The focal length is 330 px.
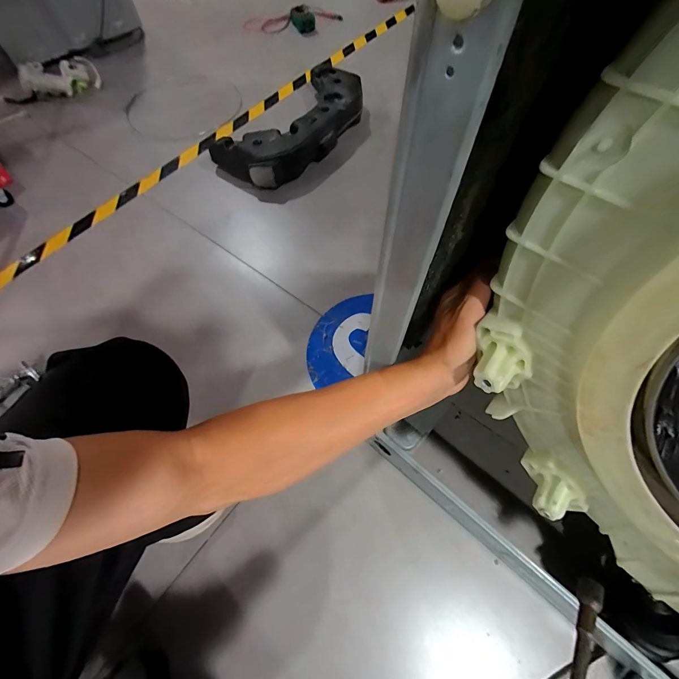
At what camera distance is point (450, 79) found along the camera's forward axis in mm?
106

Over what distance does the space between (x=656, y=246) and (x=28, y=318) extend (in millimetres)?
1018

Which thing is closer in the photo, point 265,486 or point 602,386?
point 602,386

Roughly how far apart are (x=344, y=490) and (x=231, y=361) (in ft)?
1.087

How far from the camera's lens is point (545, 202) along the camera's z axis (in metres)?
0.180

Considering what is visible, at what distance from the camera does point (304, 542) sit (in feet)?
1.775

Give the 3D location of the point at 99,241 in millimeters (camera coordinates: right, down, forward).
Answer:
(-600, -244, 831)

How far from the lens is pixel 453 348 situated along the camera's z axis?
262 mm

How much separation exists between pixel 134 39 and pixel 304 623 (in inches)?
71.74

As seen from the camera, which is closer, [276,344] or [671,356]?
[671,356]

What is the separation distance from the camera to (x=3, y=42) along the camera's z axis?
1.020 metres

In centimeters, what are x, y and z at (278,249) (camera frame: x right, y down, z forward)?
(-15.4, -22.6, 83.3)

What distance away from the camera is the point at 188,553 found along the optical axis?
52.2cm

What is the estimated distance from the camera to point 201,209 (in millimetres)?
888

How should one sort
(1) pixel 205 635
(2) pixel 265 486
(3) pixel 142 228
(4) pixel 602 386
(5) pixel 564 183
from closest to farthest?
(5) pixel 564 183, (4) pixel 602 386, (2) pixel 265 486, (1) pixel 205 635, (3) pixel 142 228

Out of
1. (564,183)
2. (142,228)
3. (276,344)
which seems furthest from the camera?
(142,228)

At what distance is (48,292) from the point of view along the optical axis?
2.502ft

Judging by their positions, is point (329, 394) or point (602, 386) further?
point (329, 394)

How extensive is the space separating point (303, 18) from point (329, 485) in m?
1.537

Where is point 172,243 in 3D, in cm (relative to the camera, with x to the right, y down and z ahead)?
(-42.5, -24.6, 84.8)

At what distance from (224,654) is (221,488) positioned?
39.8 centimetres

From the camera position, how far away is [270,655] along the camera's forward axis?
477 millimetres

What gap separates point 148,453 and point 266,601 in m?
0.419
